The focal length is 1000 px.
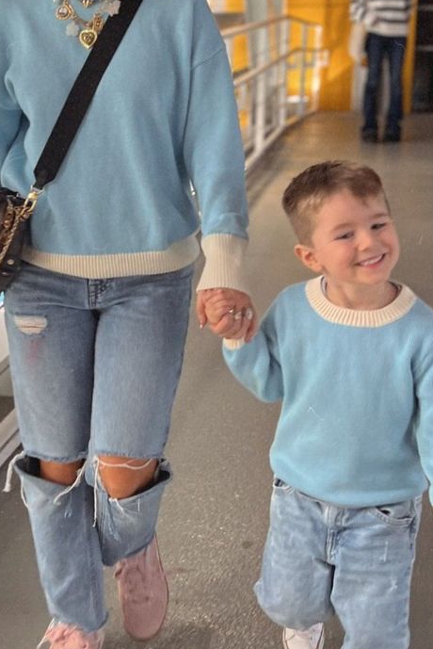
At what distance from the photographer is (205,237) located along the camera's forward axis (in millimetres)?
1229

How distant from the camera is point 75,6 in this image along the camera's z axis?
120cm

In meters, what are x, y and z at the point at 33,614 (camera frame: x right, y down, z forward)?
(-0.30, 0.47, 1.64)

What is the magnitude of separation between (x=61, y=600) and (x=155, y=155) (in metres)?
0.66

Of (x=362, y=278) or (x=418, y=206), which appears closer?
(x=362, y=278)

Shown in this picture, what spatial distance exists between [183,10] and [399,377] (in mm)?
524

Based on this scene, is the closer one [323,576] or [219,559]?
[323,576]

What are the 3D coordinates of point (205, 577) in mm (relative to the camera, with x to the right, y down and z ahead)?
(-19, 437, 1747)

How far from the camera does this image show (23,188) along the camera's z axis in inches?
50.2

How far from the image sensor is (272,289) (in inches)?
74.2

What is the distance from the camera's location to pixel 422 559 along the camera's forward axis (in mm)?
1818

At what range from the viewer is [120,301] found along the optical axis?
4.29 feet

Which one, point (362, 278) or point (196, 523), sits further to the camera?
point (196, 523)

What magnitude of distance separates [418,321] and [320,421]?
188 mm

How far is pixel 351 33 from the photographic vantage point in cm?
174

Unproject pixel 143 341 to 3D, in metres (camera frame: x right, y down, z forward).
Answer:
(-0.10, 0.02, 1.31)

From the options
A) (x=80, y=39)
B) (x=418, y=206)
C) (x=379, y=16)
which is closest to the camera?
(x=80, y=39)

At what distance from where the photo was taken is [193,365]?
8.17 feet

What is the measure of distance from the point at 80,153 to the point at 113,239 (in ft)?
0.39

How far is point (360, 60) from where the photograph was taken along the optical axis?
5.66 feet

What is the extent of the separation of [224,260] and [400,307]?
229 mm

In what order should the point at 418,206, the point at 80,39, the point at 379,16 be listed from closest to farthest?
the point at 80,39
the point at 379,16
the point at 418,206

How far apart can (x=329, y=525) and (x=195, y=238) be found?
42 cm
